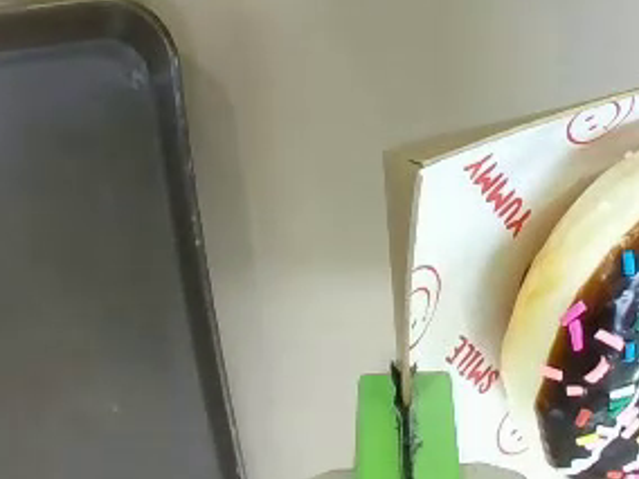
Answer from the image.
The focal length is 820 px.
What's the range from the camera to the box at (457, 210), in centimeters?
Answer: Roughly 14.5 centimeters
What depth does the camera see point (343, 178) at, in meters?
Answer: Roughly 0.371 meters
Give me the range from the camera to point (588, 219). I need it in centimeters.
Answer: Roughly 14.8 centimeters
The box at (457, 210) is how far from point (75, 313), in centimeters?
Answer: Roughly 29.3 centimeters
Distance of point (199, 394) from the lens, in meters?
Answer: Roughly 0.410 meters
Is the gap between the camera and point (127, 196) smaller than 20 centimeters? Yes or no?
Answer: No
